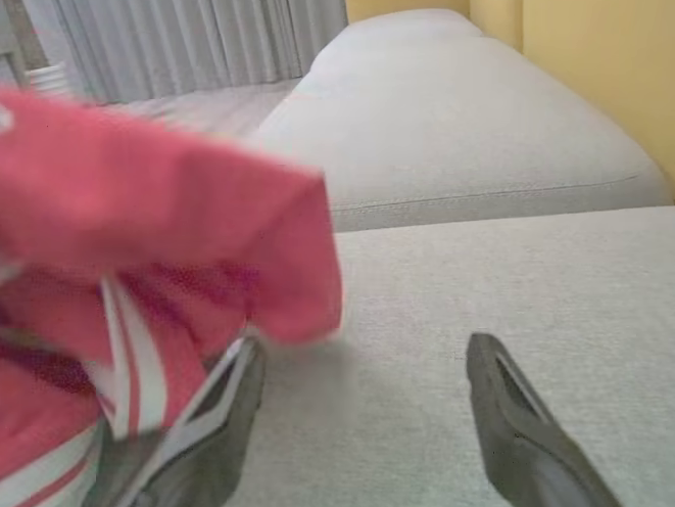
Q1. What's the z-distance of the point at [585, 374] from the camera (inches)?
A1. Around 8.1in

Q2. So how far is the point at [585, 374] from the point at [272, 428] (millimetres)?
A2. Around 135mm

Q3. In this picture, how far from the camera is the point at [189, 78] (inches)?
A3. Around 144.6in

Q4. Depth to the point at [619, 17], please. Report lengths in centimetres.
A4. Around 72.0cm

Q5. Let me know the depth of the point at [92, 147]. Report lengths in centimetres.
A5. Around 16.4cm

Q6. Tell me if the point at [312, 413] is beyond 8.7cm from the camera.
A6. Yes

